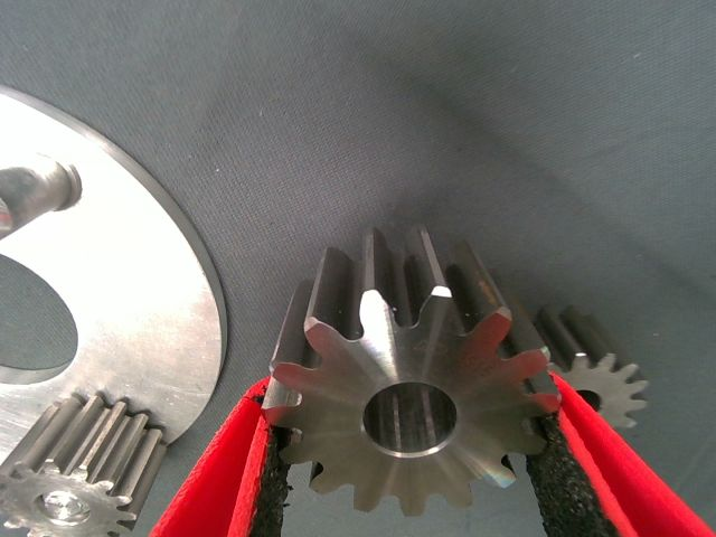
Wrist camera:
From the lens, the held gear near (x=592, y=375) is about 123 mm away.
Comparing point (x=95, y=298) with point (x=496, y=448), the object at greater depth is point (x=95, y=298).
From the camera's viewpoint, the farther of the larger gear near (x=414, y=415) and point (x=196, y=346) is point (x=196, y=346).
From the lens, point (x=582, y=217) is about 126 mm away.
From the viewpoint of this photo, point (x=358, y=394) is 71 mm away.
The camera is separated from point (x=618, y=331) by 147 mm.
Point (x=639, y=297) lies at roughly 140 mm from the camera.
